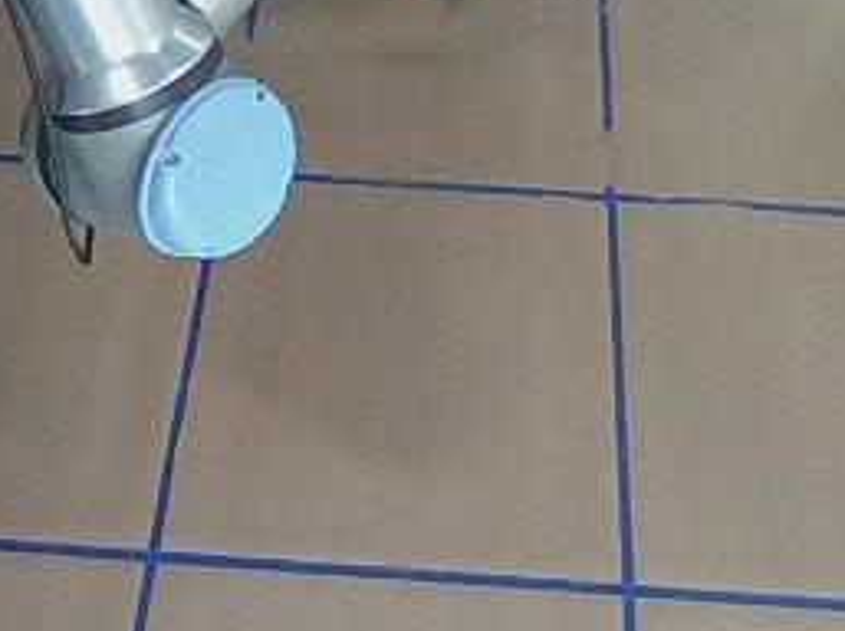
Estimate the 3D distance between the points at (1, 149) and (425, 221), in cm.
45.3
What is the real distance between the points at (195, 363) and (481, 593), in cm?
33.4
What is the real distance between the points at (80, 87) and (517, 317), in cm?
55.6
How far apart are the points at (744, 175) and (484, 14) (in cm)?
34.5
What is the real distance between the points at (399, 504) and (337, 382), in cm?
13.0
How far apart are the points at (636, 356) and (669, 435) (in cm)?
8.3
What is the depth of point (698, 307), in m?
1.17
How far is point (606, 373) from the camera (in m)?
1.12
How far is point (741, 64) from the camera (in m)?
1.34
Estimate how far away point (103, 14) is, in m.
0.71
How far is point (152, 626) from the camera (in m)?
0.99
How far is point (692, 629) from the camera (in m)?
0.99
